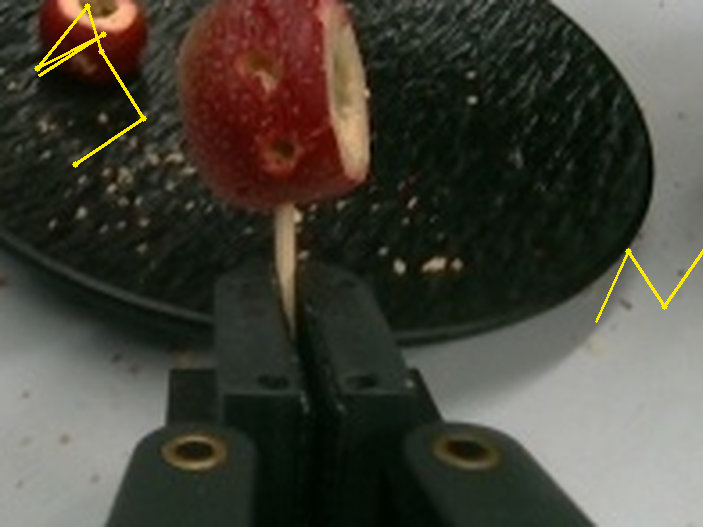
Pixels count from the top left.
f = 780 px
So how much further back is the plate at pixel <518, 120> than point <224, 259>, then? 6.9 centimetres
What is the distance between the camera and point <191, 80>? 8.9 centimetres
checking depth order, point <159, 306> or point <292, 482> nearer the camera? point <292, 482>
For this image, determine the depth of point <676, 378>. 20.0 centimetres
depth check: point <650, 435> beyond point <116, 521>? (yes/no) yes
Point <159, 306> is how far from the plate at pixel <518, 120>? 13.5 centimetres
